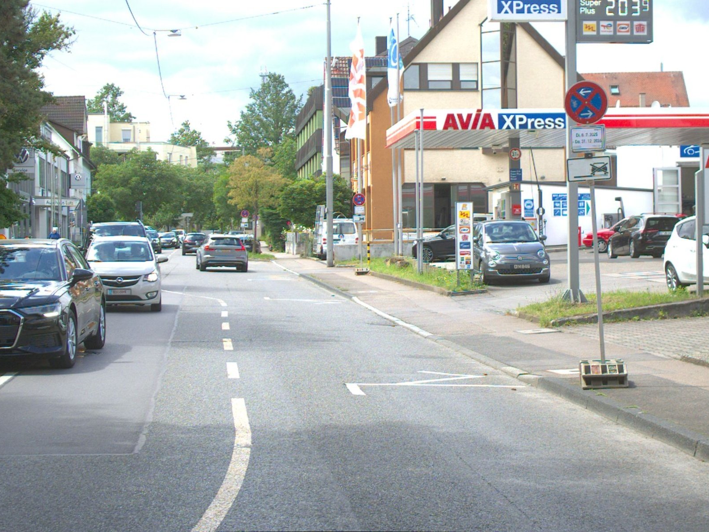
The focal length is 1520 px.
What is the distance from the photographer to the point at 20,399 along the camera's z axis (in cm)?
1370

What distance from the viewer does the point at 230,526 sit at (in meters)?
7.89

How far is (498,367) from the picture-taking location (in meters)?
18.0

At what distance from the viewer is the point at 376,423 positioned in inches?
482

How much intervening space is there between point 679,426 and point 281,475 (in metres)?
3.56

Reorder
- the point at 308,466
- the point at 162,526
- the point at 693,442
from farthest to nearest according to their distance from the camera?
the point at 693,442 > the point at 308,466 > the point at 162,526

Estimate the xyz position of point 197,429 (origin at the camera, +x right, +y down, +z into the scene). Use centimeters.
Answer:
(-121, 125, 1162)

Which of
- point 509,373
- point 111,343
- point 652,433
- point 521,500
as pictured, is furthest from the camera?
point 111,343

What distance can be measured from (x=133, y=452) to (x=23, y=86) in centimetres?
3566

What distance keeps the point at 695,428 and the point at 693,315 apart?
43.0 ft

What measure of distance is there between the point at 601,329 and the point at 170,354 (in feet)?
23.8

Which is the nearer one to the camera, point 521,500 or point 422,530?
point 422,530

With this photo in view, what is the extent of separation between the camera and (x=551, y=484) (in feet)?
30.7

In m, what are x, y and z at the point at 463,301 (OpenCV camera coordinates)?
(2.38, 0.77, 33.01)

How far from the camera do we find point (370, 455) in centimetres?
1049

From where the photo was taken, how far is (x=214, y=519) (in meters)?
8.01

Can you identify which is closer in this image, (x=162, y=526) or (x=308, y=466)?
(x=162, y=526)

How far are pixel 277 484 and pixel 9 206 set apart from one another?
46077 mm

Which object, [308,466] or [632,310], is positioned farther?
[632,310]

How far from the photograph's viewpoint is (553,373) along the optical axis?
16644mm

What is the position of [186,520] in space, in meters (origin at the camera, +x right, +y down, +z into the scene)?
(-0.89, 1.35, 8.07)

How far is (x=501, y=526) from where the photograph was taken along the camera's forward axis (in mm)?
7900

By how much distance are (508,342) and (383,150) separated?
173ft
